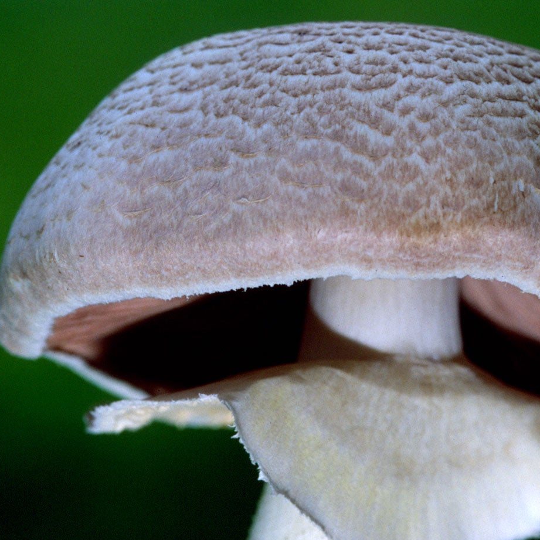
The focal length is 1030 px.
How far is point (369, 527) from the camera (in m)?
0.131
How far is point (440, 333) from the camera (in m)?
0.154
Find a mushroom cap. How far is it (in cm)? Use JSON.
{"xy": [392, 203], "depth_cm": 11.3}
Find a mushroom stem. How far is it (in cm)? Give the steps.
Position in the image: (387, 316)
Edge pixels: (312, 312), (459, 319)
Apparent size = sqrt((459 - 312)^2 + (319 - 312)^2) = 147 px
Actual size ≈ 2.2 cm
Depth = focal length * actual size / apparent size = 1030 * 2.2 / 147 = 15.4 cm
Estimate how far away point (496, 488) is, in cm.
13.7
